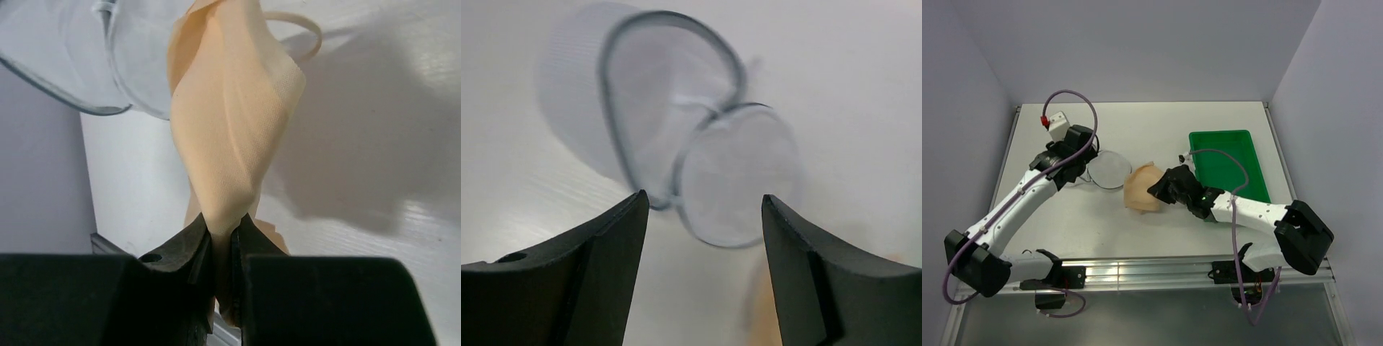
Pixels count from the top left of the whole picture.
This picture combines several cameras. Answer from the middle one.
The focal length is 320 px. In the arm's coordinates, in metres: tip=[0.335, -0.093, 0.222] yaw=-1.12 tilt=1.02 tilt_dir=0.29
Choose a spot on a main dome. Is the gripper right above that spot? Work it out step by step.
Main dome: at (648, 96)
Going straight down, the gripper lands at: (664, 198)
Gap right in the image ≈ -0.022 m
Gap up in the image ≈ 0.117 m
Image right, in the arm's axes = (cos(yaw), sin(yaw)) = (cos(-1.12), sin(-1.12)) = (0.436, -0.900)
Image up, in the arm's axes = (-sin(yaw), cos(yaw)) = (0.900, 0.436)
Move = gap right × image right + gap up × image up = -0.022 × (0.436, -0.900) + 0.117 × (0.900, 0.436) = (0.096, 0.071) m
Target = tip + move = (0.335, -0.093) + (0.096, 0.071) = (0.431, -0.022) m
Distance to move = √(0.096² + 0.071²) = 0.119 m
Lined up (within 0.02 m)? 0.119 ≥ 0.02, so no
